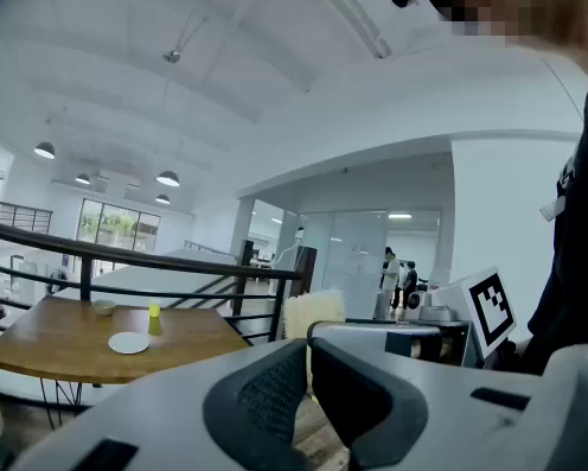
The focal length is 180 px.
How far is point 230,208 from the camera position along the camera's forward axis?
3.93m

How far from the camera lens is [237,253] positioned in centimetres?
380.9

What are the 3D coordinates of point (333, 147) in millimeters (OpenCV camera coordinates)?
(407, -938, 1791)

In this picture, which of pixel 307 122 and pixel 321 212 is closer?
pixel 307 122

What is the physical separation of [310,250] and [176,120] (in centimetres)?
405.4

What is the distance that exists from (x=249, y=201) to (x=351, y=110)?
289.6 centimetres

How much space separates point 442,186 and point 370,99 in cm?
205.7

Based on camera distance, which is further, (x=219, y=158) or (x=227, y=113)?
(x=219, y=158)

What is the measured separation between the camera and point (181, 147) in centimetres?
409.9

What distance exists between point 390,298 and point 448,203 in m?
1.89

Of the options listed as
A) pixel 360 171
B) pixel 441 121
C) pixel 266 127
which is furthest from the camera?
pixel 360 171

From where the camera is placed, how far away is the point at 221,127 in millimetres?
3557

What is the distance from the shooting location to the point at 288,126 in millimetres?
2571

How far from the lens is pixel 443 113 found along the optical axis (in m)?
0.97

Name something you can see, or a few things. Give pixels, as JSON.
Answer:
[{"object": "plate", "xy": [128, 343]}]

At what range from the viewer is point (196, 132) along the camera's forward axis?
366.2 cm

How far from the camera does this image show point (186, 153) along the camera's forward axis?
4.37 m

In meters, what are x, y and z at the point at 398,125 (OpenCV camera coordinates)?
(0.863, -0.958, 1.262)
